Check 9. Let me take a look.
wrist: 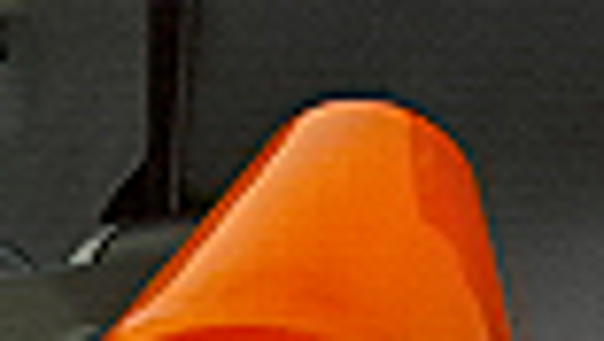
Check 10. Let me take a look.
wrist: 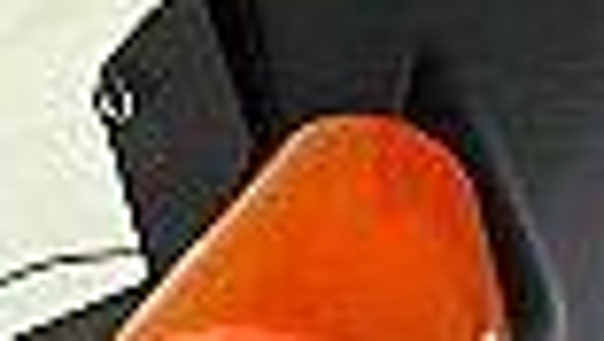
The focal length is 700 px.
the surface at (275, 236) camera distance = 17.1 cm
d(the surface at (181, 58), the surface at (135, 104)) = 9.1 cm
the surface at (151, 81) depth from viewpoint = 74.4 cm
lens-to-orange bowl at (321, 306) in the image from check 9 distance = 9.7 cm
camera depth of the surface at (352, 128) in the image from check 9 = 16.3 cm
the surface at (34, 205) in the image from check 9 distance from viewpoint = 57.1 cm
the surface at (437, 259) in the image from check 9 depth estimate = 11.9 cm
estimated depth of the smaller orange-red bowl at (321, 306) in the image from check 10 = 13.8 cm
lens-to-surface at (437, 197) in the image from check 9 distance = 14.1 cm
